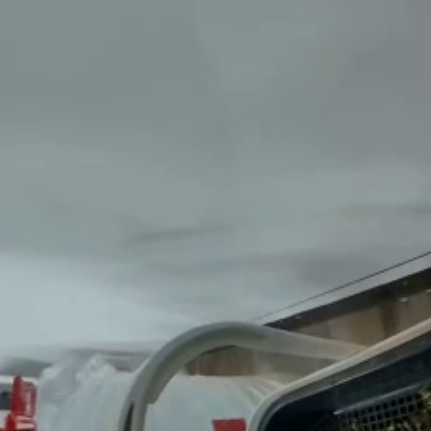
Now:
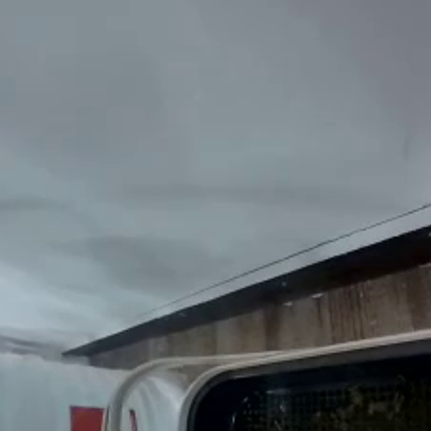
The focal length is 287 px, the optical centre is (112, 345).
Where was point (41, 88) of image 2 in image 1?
[253, 134]
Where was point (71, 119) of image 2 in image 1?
[270, 160]
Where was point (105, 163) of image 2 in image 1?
[284, 195]
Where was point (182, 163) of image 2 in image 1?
[348, 194]
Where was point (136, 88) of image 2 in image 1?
[334, 139]
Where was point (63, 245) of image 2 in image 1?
[213, 262]
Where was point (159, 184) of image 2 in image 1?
[323, 210]
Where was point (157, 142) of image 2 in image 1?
[334, 179]
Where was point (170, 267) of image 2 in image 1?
[304, 275]
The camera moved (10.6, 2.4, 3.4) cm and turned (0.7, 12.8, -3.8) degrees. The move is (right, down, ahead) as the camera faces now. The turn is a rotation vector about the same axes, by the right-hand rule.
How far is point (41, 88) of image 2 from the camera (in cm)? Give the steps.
Same point in image 1: (253, 134)
Lens distortion: too large to triangulate
Depth ≈ 13.5 cm
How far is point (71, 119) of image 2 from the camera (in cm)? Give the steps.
Same point in image 1: (270, 160)
Lens distortion: too large to triangulate
Depth ≈ 15.7 cm
